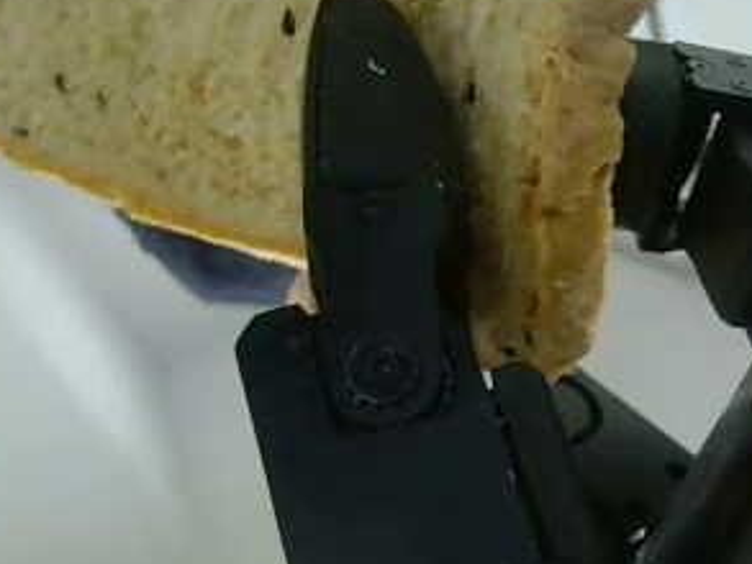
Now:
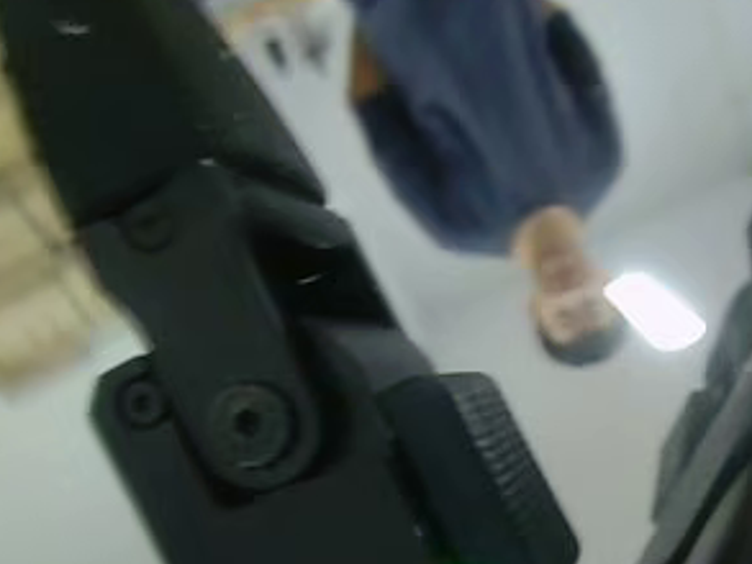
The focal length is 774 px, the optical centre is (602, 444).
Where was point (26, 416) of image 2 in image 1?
out of view
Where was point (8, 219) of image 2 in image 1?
out of view
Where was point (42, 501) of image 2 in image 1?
out of view
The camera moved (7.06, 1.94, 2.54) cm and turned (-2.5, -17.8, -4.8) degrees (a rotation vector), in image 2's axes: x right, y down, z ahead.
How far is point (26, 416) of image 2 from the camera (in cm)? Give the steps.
Match in image 1: out of view, so can't triangulate
Depth ≈ 304.8 cm
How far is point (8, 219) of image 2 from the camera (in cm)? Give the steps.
Match in image 1: out of view, so can't triangulate
Depth ≈ 265.0 cm
